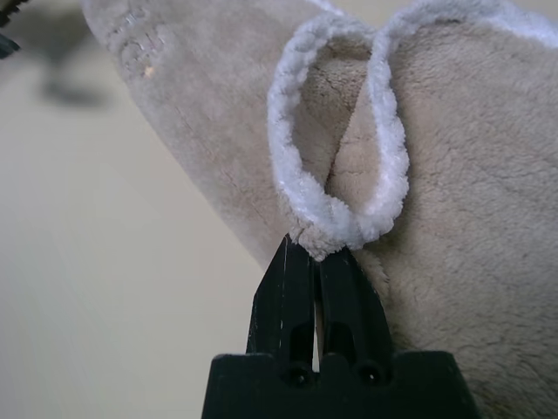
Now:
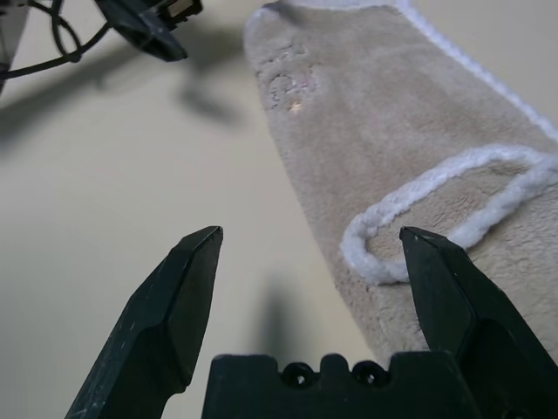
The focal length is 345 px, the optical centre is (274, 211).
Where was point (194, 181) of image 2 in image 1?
[76, 167]
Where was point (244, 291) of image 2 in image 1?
[140, 245]
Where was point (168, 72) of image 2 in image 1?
[24, 70]
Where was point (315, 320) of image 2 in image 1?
[202, 248]
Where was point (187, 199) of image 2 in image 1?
[72, 185]
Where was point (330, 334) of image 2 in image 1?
[216, 255]
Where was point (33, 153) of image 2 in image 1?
out of view
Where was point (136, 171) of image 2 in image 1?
[18, 175]
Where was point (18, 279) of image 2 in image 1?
out of view
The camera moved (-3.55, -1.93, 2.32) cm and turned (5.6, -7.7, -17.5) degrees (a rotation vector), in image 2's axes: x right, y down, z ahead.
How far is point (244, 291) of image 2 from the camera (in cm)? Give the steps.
Same point in image 1: (140, 245)
Lens distortion: small
With the camera's turn undone = (140, 245) rotated by (-5.6, 7.7, 17.5) degrees = (181, 243)
Disparity in x = 181 - 244 = -63 px
Pixels from centre = 181 - 274 = -93 px
Depth = (focal length · move right - pixels from centre · move ahead) / disparity = (345 · (-3.55) - (-93) · 2.32) / (-63) = (-1224.75 - (-215.76)) / (-63) = -1008.99 / (-63) = 16.0 cm
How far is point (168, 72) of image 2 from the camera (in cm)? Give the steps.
Same point in image 1: (24, 70)
Lens distortion: small
With the camera's turn undone = (24, 70) rotated by (-5.6, 7.7, 17.5) degrees = (138, 62)
Disparity in x = 138 - 168 = -30 px
Pixels from centre = 138 - 274 = -136 px
Depth = (focal length · move right - pixels from centre · move ahead) / disparity = (345 · (-3.55) - (-136) · 2.32) / (-30) = (-1224.75 - (-315.52)) / (-30) = -909.23 / (-30) = 30.3 cm
